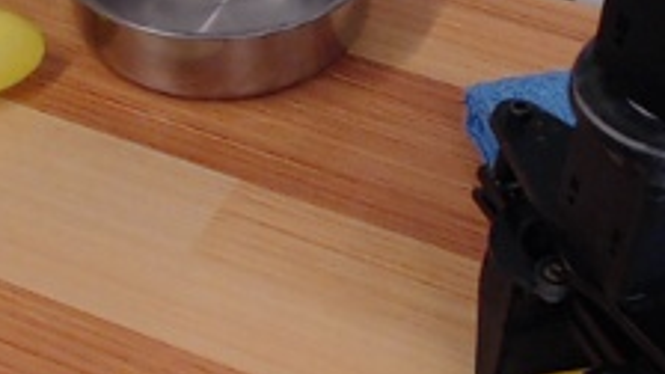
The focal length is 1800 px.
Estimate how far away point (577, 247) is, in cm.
37.5
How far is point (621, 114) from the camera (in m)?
0.340
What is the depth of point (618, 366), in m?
0.382
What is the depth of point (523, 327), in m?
0.415
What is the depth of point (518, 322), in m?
0.412
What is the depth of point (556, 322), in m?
0.418
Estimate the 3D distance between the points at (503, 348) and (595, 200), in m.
0.064
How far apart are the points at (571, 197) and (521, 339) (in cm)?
5.6
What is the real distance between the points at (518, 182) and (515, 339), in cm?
3.6
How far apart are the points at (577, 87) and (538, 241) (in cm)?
6.4
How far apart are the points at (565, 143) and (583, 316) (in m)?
0.039
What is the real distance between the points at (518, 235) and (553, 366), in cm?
4.5
